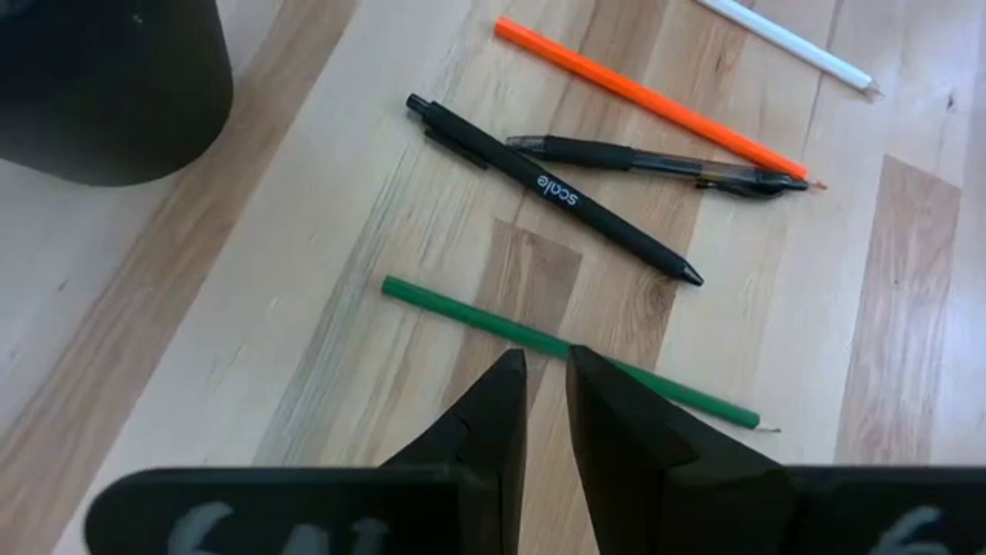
which direction should the robot hand go, and how much, to face the white stick straight on
[millimetres]
Answer: right by 149 mm / up by 80 mm
What up/down adjustment of the end effector, in its own frame, centers it on the orange pencil @ (512, 31), in millimetres?
Answer: up by 85 mm
How far should you strafe to line up with the black pen @ (453, 131), in millimetres?
Answer: left by 29 mm
